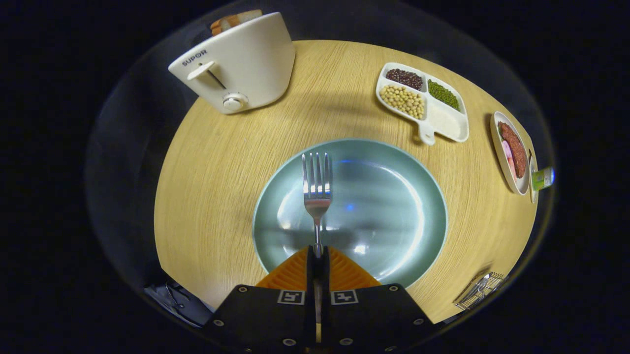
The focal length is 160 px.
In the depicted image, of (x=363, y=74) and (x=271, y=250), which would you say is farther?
(x=363, y=74)

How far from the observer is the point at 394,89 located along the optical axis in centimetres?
17.7

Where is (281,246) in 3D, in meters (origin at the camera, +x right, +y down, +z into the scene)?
(-0.040, 0.076, 0.156)

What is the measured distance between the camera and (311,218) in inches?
6.37

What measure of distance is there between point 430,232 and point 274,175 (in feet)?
0.59

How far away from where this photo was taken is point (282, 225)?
16.1cm

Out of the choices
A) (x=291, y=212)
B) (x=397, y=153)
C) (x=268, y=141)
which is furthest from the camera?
(x=268, y=141)

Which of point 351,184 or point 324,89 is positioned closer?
point 351,184

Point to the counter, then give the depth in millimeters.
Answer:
[222,196], 183 millimeters

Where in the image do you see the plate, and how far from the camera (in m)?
(418, 231), 0.149 m

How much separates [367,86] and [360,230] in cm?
23.0

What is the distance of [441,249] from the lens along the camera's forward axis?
0.12 meters

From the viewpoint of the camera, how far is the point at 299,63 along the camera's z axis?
218mm

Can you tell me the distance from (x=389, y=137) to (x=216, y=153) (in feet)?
0.77

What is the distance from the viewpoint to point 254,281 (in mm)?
164

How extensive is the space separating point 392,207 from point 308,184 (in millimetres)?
93

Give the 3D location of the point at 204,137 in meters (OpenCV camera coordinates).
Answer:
(-0.188, -0.085, 0.203)

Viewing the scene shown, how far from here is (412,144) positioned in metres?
0.17

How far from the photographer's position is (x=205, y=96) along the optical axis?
133mm
